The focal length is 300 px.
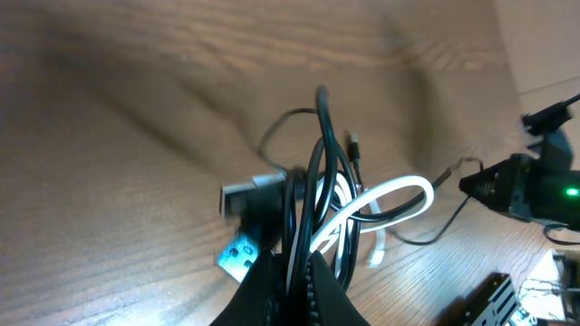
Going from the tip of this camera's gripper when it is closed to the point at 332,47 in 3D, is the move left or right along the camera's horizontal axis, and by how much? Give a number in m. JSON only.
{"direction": "right", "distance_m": 0.052}

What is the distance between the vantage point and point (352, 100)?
38.2cm

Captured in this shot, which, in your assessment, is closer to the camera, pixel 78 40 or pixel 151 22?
pixel 78 40

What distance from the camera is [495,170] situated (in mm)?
343

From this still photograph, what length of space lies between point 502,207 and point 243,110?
29.5cm

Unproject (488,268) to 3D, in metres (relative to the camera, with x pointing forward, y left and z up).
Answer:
(0.523, -0.352, -0.189)

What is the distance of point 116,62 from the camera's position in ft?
0.749

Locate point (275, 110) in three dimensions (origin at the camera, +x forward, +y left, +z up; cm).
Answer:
(30.9, 1.7, 5.5)

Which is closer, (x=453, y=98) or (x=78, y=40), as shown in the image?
(x=78, y=40)

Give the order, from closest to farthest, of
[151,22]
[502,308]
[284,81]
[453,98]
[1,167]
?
[1,167] → [151,22] → [284,81] → [502,308] → [453,98]

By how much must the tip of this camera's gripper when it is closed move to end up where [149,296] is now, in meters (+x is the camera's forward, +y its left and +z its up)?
(0.122, 0.105, -0.065)

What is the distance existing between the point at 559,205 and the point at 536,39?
2.033ft

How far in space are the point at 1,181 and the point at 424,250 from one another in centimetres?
45.6

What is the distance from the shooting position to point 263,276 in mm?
73

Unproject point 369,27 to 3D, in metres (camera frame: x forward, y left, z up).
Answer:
(0.429, -0.113, 0.199)

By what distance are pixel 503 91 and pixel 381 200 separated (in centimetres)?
55.6

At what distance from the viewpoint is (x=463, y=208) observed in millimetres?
505

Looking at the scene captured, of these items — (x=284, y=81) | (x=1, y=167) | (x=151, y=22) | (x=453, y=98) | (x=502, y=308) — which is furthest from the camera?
(x=453, y=98)

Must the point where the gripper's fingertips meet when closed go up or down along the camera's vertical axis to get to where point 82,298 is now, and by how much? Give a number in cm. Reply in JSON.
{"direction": "down", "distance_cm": 5.7}

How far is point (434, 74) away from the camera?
520 millimetres

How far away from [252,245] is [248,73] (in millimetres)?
168

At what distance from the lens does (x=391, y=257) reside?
1.239 ft

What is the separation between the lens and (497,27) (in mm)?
747

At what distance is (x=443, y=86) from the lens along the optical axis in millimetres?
533

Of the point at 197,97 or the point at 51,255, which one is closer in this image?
the point at 51,255

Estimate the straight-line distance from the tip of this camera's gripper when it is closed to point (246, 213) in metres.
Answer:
0.181

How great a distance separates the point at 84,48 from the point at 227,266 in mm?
202
